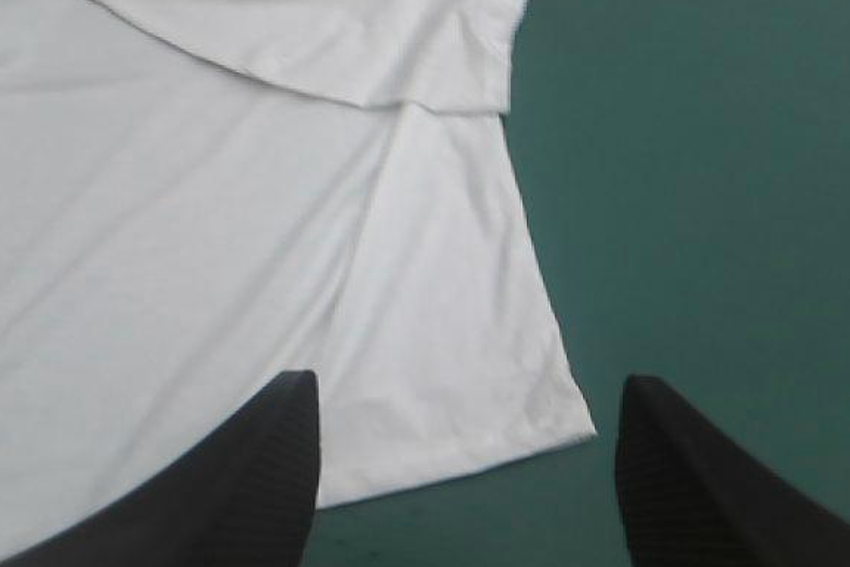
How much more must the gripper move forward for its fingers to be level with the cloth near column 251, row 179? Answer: About 37.9 cm, forward only.
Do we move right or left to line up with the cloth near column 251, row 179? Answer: Hmm, left.
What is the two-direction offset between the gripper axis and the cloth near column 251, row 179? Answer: You'd move 14.6 cm left and 7.0 cm down.
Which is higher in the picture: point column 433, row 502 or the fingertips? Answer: In the picture, the fingertips appear higher than point column 433, row 502.
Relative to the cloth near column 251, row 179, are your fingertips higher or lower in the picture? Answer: In the picture, the fingertips appear lower than the cloth near column 251, row 179.
